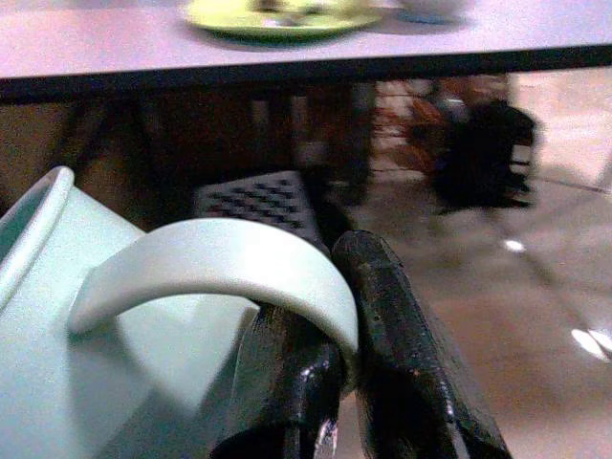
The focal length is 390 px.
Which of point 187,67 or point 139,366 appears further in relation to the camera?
point 187,67

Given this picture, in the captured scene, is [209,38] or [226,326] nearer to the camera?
[226,326]

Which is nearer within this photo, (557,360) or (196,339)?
(196,339)

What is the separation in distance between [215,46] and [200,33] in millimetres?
50

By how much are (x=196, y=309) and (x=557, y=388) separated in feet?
3.19

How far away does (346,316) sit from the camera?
0.213 feet

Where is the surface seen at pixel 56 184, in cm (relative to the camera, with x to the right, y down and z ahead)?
(-5.6, -0.9, 8.6)

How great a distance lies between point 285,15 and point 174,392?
0.45 m

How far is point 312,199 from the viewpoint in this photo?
98.0 cm

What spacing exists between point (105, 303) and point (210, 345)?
36mm

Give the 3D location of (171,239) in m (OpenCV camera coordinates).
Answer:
(-0.023, 0.002, 0.067)

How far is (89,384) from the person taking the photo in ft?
0.24

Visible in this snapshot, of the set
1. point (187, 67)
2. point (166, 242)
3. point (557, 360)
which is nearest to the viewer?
point (166, 242)

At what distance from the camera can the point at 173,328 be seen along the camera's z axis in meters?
0.09

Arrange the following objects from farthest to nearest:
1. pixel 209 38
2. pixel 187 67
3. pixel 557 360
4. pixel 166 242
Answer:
pixel 557 360 → pixel 209 38 → pixel 187 67 → pixel 166 242

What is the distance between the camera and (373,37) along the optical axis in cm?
38.8

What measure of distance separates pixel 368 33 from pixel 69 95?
0.29 m

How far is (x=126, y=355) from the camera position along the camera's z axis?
0.264 ft

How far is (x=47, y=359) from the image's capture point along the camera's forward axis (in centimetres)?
7.0

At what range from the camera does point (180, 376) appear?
0.09 m

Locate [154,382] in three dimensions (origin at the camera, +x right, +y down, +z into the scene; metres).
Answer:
(-0.033, 0.035, 0.084)

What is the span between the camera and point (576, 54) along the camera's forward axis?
37.9cm

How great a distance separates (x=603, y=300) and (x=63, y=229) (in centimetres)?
117.8
